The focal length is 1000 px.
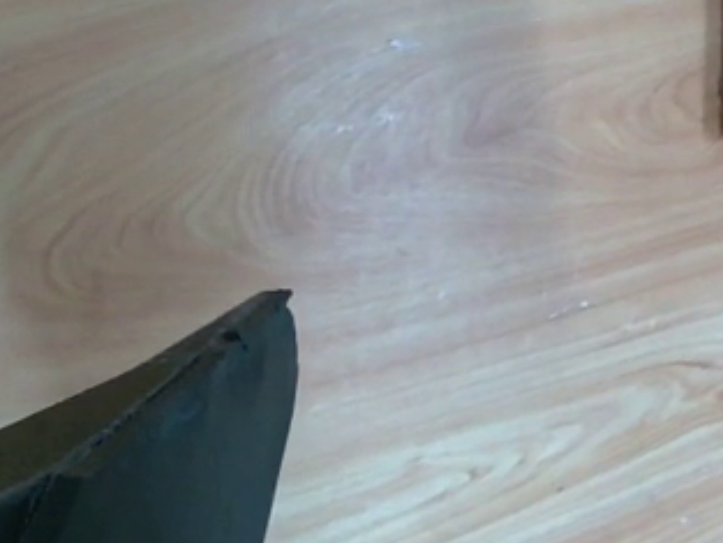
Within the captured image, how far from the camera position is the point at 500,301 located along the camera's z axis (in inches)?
10.65

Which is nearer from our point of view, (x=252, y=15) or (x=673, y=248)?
(x=252, y=15)

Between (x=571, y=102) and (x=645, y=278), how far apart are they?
0.190 ft

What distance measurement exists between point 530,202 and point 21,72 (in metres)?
0.126

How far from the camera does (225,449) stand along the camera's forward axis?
121mm

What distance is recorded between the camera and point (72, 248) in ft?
0.768

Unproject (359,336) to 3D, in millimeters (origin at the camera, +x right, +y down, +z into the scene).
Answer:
(0, 16, 260)

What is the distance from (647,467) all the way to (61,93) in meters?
0.194

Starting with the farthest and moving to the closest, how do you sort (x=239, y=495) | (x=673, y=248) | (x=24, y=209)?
(x=673, y=248) → (x=24, y=209) → (x=239, y=495)

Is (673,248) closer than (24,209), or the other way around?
(24,209)

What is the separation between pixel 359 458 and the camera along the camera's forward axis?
0.267 m

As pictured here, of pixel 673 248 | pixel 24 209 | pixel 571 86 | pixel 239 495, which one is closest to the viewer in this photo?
pixel 239 495

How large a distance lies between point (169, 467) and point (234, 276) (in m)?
0.143

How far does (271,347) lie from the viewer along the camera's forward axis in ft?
0.453

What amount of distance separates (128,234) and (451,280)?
81 mm

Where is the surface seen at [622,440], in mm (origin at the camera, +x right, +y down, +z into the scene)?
(78, 51, 293)

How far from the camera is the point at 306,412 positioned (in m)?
0.260

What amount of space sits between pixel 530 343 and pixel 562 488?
4.7cm

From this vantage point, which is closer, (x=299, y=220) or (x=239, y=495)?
(x=239, y=495)

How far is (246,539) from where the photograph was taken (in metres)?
0.131

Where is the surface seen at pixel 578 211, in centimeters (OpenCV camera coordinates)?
(6.1, -1.7, 27.3)

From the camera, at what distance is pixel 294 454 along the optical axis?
0.261 m

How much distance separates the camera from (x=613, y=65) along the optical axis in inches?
10.49
